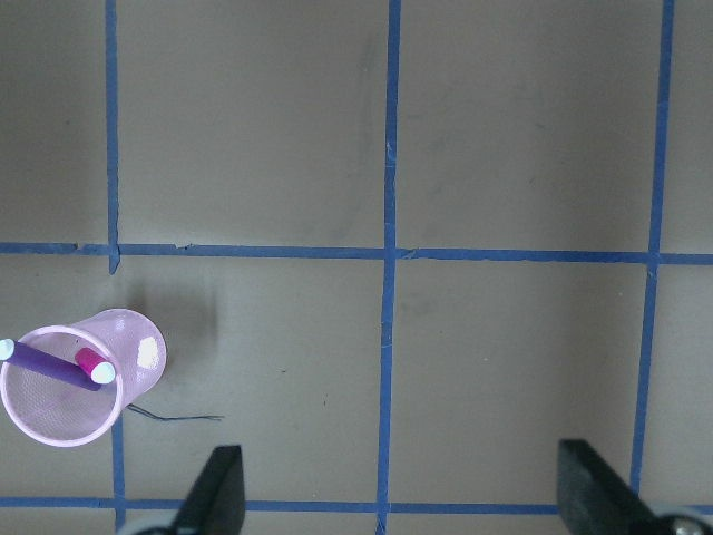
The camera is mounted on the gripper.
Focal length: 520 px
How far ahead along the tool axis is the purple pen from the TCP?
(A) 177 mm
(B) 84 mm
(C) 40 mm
A
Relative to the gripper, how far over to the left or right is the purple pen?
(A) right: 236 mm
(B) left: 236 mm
B
